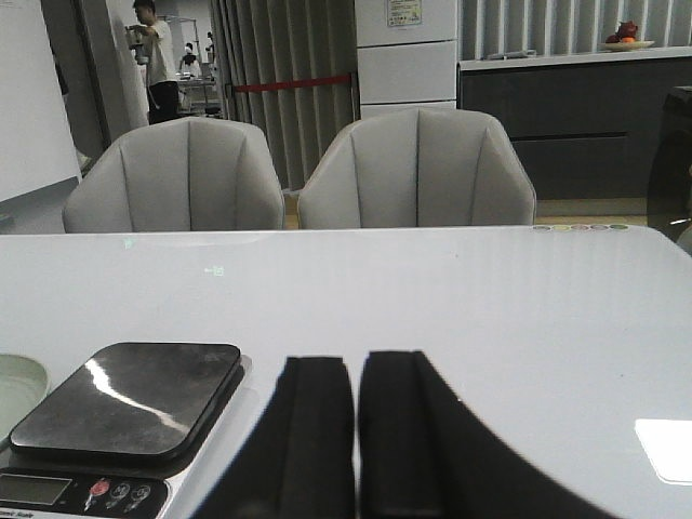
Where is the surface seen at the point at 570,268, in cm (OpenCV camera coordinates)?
(29.0, 2.8, 68.2)

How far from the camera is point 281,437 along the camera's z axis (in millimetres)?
83

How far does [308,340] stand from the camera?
555 millimetres

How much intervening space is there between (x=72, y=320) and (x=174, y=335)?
14.9 cm

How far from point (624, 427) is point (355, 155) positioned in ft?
2.831

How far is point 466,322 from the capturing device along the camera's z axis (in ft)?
1.858

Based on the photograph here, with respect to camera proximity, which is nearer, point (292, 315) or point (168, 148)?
point (292, 315)

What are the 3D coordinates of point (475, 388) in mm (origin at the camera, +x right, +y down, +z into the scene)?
(113, 121, 456)

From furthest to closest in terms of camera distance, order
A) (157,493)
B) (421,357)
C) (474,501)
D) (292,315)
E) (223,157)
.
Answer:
(223,157) → (292,315) → (157,493) → (421,357) → (474,501)

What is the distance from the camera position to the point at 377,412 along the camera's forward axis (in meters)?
0.096

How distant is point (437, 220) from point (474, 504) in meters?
1.111

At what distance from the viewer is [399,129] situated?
1180 millimetres

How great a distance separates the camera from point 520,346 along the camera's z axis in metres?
0.514

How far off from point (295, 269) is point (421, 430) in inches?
26.08

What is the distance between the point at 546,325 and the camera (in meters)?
0.549

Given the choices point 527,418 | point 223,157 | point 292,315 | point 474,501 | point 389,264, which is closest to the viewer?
point 474,501

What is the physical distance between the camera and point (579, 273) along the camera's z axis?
0.666m

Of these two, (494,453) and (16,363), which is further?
(16,363)

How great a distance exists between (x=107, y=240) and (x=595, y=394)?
81.3 cm

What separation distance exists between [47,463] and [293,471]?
0.370 m

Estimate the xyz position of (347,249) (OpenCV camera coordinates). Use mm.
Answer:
(7, 4, 814)

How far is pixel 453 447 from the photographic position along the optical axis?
7.9 cm

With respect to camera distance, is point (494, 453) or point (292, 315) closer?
point (494, 453)
